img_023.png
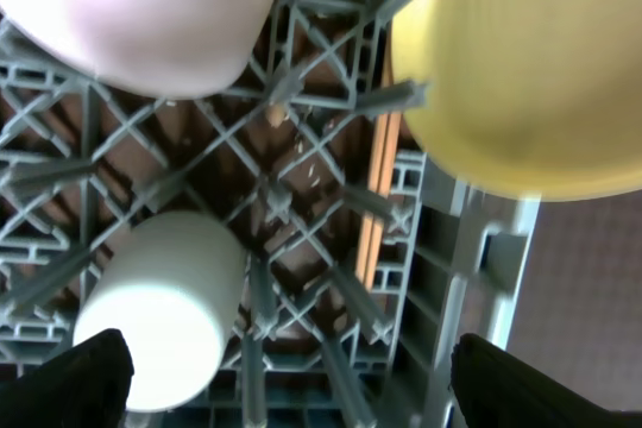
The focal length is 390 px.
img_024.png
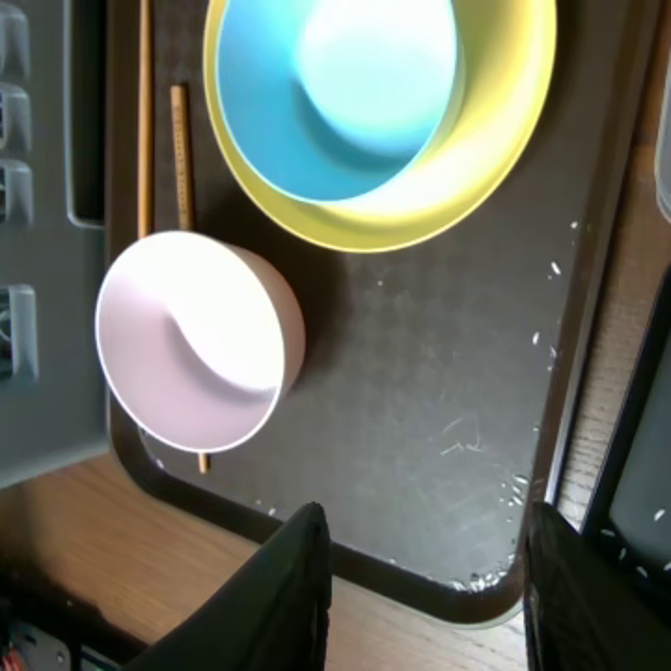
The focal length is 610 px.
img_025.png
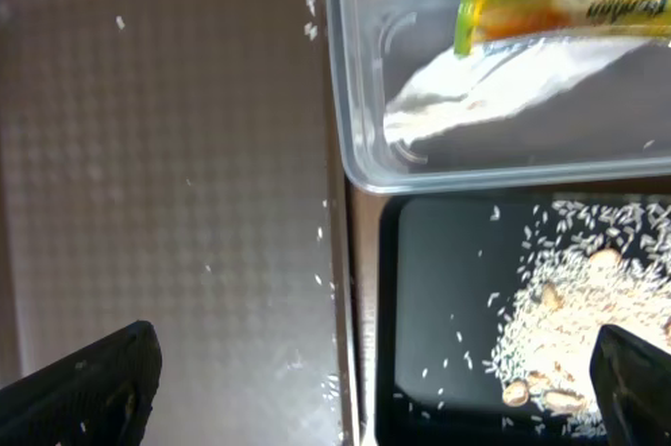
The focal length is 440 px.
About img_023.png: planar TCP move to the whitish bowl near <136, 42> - 5.3 cm left / 6.7 cm up.
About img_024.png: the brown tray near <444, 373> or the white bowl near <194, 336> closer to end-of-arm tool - The brown tray.
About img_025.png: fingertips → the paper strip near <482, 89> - 22.8 cm.
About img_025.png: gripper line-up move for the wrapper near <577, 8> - 11.9 cm right / 6.8 cm up.
